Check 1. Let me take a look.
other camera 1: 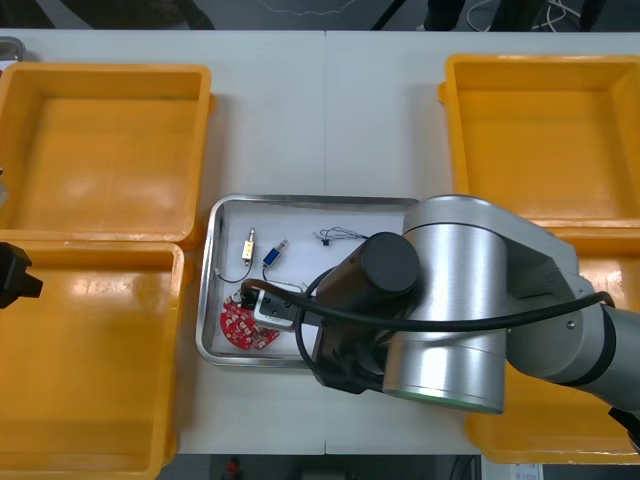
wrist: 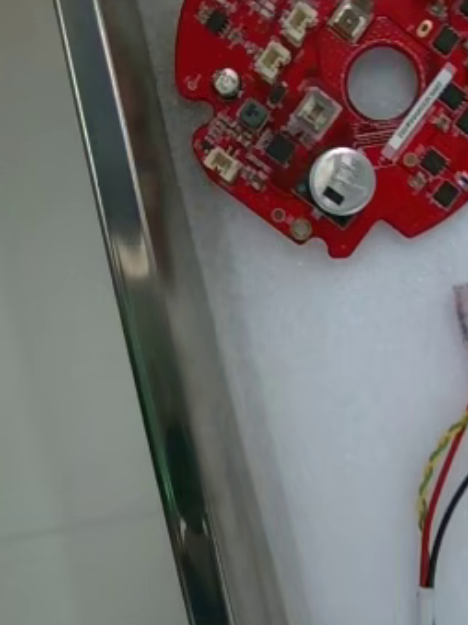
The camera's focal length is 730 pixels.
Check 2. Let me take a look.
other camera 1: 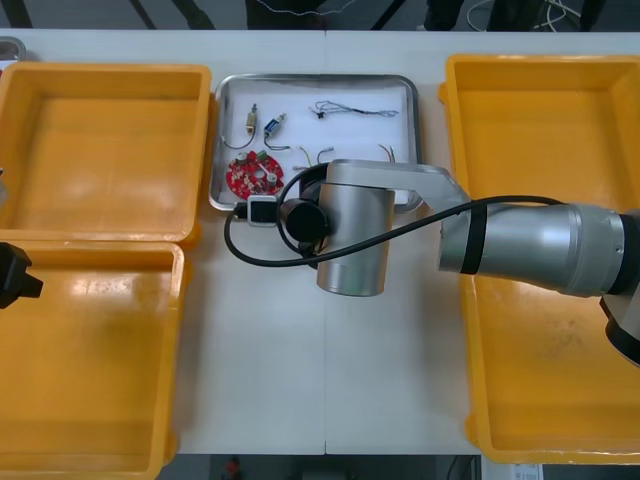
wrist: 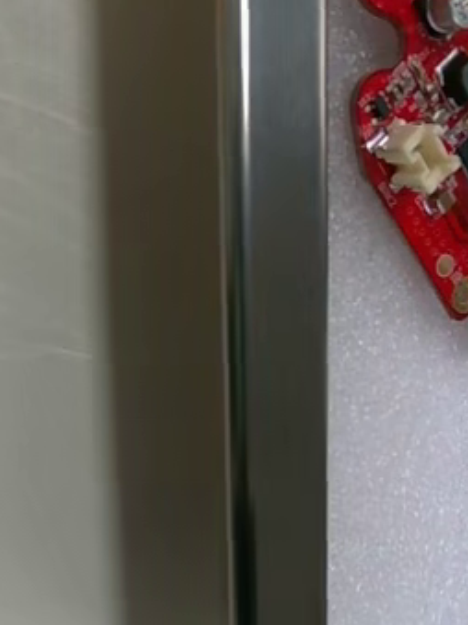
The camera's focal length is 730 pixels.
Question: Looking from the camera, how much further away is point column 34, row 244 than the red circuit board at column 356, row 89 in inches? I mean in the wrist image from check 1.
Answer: 1.1 inches

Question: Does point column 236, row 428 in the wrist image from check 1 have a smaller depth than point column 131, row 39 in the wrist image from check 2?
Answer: nope

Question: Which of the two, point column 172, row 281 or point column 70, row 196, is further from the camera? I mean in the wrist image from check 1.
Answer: point column 70, row 196

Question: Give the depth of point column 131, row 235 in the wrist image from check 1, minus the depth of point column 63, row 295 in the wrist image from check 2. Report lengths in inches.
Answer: 2.4 inches

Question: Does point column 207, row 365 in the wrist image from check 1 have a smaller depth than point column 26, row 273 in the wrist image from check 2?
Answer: nope

